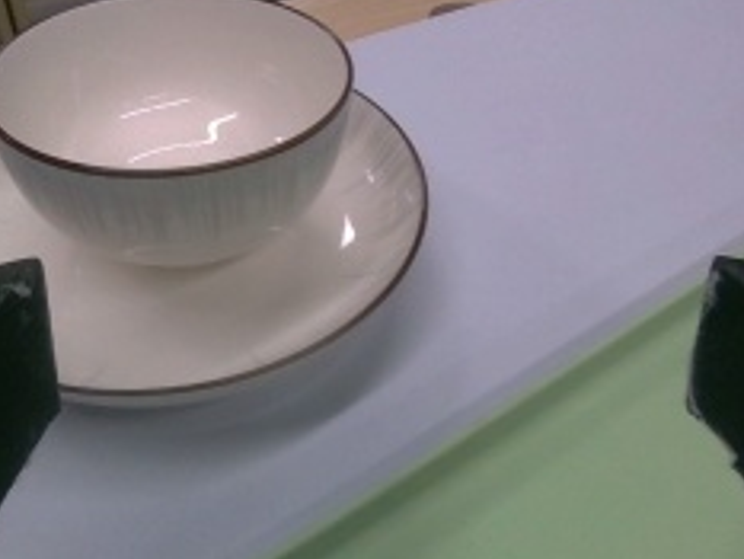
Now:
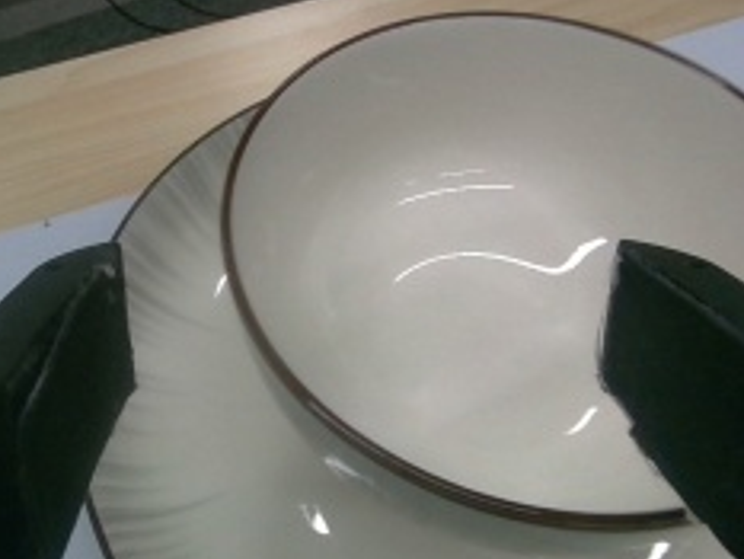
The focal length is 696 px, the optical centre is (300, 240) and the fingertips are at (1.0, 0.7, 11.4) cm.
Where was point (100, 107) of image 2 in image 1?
out of view
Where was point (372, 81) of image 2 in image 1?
[83, 38]
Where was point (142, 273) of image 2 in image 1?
out of view
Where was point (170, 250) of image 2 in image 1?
out of view
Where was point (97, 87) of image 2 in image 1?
out of view
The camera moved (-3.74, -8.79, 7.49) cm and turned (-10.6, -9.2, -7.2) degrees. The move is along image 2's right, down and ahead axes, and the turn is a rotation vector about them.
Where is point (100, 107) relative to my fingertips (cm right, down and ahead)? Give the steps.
Same point in image 1: out of view, so can't triangulate
Depth ≈ 28.1 cm
Right of the camera = (x − centre x) × depth / focal length = (100 − 300) × 28.1 / 696 = -8.1 cm
Down from the camera = (y − centre y) × depth / focal length = (107 − 240) × 28.1 / 696 = -5.4 cm
From the fingertips = (right, down, depth) − fingertips = (-8.1, -5.4, 28.1) − (1.0, 0.7, 11.4) = (-9.1, -6.1, 16.7) cm
If I closed now, would that point be between the fingertips? no
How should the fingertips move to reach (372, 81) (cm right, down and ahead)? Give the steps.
Same point in image 1: (83, 38)
Lens distortion: small
Without the rotation = (83, 38) rotated by (10.6, 9.2, 7.2) degrees = (225, -122)
Shift in y = -122 − 81 = -203 px
Pixels from centre = -122 − 240 = -362 px
Depth = (focal length × move down − pixels from centre × move ahead) / shift = (696 × (-8.79) − (-362) × 7.49) / (-203) = (-6117.84 − (-2711.38)) / (-203) = -3406.46 / (-203) = 16.8 cm
Right of the camera = (x − centre x) × depth / focal length = (372 − 300) × 16.8 / 696 = 1.7 cm
Down from the camera = (y − centre y) × depth / focal length = (81 − 240) × 16.8 / 696 = -3.8 cm
From the fingertips = (right, down, depth) − fingertips = (1.7, -3.8, 16.8) − (1.0, 0.7, 11.4) = (0.7, -4.5, 5.4) cm
If I closed now, would that point be between the fingertips? no
